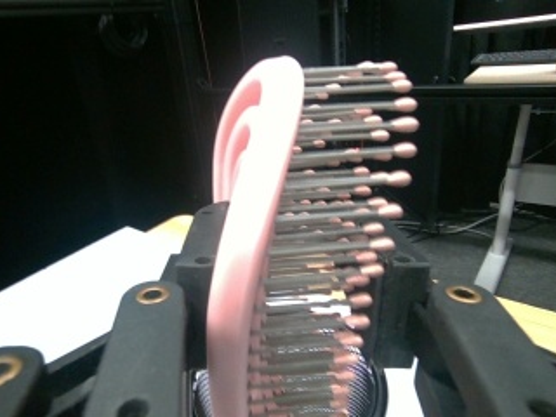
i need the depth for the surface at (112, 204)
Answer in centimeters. 129
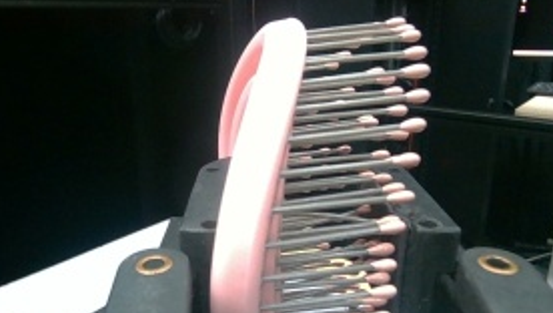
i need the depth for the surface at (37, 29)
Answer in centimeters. 110
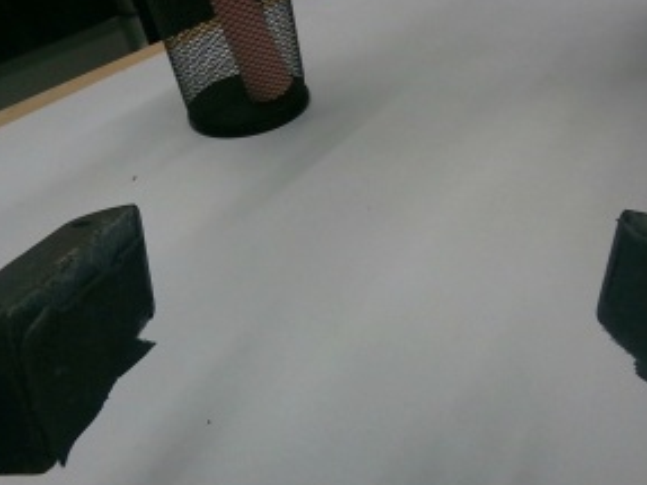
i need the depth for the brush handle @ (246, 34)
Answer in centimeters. 28
